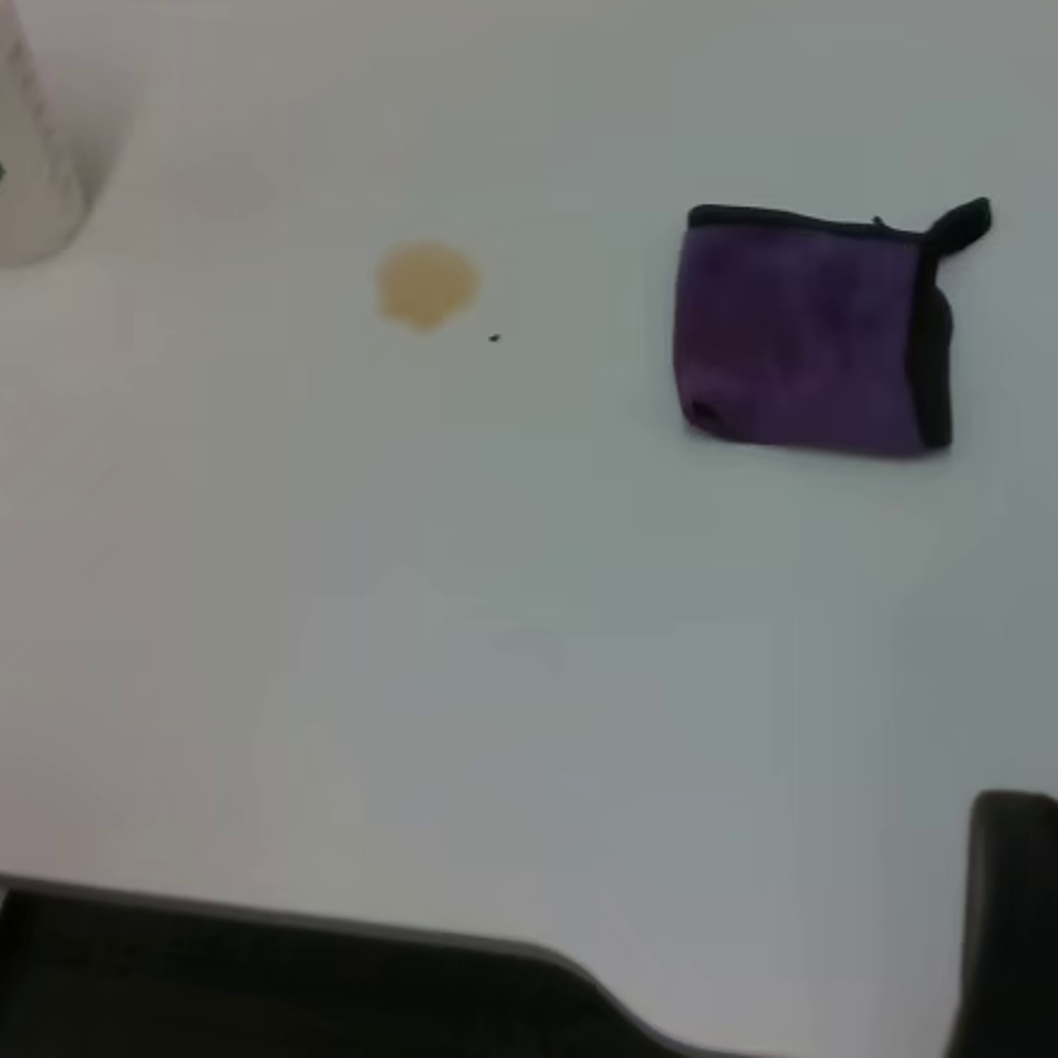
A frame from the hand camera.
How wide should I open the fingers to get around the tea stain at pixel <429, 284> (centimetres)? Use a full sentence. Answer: Width-wise, the tea stain at pixel <429, 284> comes in at 4.3 centimetres.
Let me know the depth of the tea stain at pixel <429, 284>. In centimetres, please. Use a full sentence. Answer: The distance from the camera to the tea stain at pixel <429, 284> is 61.6 centimetres.
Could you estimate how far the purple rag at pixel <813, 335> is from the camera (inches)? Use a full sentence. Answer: Along the camera's viewing axis, the purple rag at pixel <813, 335> is 22.6 inches out.
